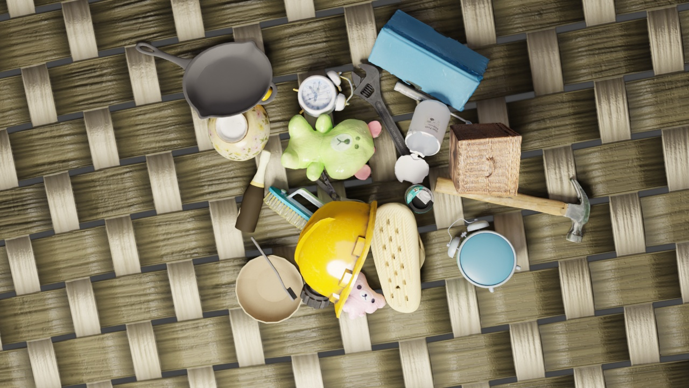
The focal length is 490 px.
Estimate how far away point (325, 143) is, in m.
1.00
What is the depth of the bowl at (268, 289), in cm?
110.5
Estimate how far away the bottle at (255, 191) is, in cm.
109.3
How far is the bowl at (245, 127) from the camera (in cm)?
107.7
